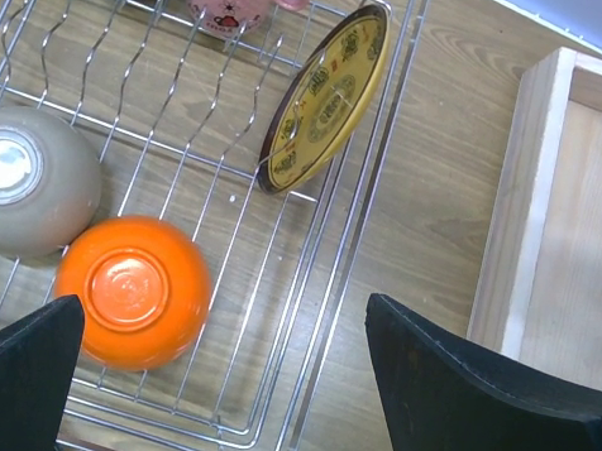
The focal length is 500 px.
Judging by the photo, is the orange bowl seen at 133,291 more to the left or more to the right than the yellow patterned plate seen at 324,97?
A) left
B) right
A) left
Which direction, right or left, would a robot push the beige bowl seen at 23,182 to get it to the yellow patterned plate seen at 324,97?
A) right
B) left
A) right
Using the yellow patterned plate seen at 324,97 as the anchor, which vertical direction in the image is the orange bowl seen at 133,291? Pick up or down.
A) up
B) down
B) down
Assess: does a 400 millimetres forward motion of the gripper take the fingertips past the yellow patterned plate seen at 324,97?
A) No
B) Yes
B) Yes
